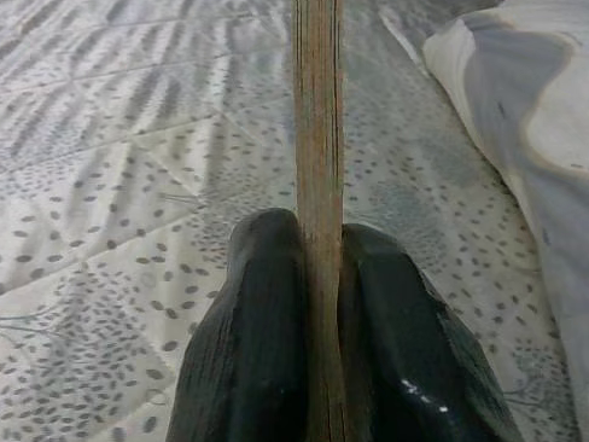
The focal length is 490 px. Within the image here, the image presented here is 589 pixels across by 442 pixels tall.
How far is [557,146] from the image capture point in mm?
386

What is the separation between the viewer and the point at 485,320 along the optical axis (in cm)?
36.5

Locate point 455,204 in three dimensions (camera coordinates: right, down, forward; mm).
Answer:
(151, -16, 465)

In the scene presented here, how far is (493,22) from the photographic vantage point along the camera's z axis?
55.2 cm

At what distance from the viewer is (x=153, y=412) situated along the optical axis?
254 millimetres

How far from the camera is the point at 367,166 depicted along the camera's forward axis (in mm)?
472

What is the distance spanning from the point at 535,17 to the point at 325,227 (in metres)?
0.538

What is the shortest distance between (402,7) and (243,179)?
2.079 ft

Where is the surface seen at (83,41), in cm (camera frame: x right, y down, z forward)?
(-22.4, -19.1, 51.2)

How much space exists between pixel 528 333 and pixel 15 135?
41.8 cm

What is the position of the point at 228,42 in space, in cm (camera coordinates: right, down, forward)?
(-8.1, -21.9, 59.6)

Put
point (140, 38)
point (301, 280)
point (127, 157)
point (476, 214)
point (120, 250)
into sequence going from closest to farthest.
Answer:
point (301, 280)
point (120, 250)
point (127, 157)
point (476, 214)
point (140, 38)

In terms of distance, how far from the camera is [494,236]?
1.464 ft

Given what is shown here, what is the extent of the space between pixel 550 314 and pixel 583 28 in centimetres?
27.8

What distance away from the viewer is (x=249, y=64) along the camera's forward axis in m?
0.565

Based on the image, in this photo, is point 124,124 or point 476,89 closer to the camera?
point 124,124

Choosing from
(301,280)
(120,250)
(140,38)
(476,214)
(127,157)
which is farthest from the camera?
(140,38)

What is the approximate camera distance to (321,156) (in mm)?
91

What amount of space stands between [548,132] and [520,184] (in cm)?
5.3

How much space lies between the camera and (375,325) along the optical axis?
0.066 meters

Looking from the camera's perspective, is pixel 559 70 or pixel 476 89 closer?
pixel 559 70

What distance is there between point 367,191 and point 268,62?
9.35 inches

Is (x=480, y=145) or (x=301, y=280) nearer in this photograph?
(x=301, y=280)
